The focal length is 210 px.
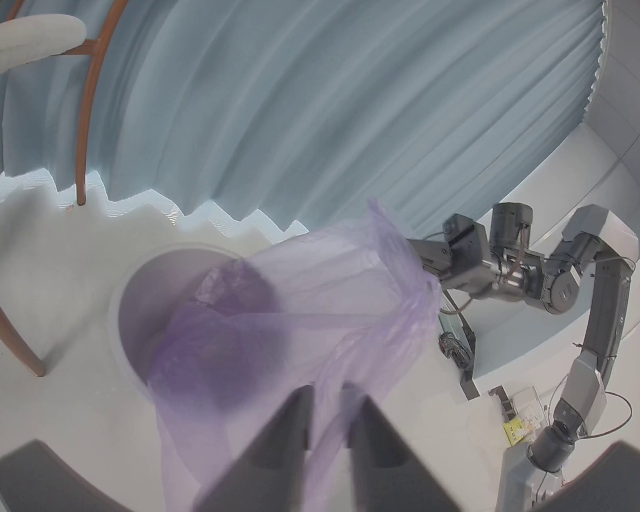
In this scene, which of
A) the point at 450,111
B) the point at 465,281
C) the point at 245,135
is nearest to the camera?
the point at 465,281

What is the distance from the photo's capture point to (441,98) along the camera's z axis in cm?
60.9

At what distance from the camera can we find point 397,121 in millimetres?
664

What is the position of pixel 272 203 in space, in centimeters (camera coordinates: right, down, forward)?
(-17.1, -18.9, 75.1)

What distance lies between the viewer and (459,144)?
853 mm

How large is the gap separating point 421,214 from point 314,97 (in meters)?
1.049

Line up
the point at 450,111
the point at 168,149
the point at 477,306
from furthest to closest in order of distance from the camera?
1. the point at 477,306
2. the point at 450,111
3. the point at 168,149

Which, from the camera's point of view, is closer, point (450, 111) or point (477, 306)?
point (450, 111)

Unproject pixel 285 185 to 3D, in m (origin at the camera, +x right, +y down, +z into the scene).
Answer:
(-0.118, -0.244, 0.711)

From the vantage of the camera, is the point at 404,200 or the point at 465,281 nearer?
the point at 465,281

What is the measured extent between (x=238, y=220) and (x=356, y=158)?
47.1 centimetres

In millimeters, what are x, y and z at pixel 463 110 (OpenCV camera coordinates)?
(583, -618, 682)

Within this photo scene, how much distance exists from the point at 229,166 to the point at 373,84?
489mm

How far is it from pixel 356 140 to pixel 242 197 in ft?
1.292

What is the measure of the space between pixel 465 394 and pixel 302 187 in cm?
152.8

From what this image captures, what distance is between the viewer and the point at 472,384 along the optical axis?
1.010m

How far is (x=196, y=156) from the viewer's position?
45.5 cm

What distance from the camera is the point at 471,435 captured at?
0.797 metres

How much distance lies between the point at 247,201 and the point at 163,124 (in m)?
0.325

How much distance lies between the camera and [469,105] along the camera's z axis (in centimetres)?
66.8

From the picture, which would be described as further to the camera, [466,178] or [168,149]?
[466,178]

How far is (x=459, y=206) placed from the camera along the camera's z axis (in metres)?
1.392

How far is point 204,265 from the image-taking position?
283 mm
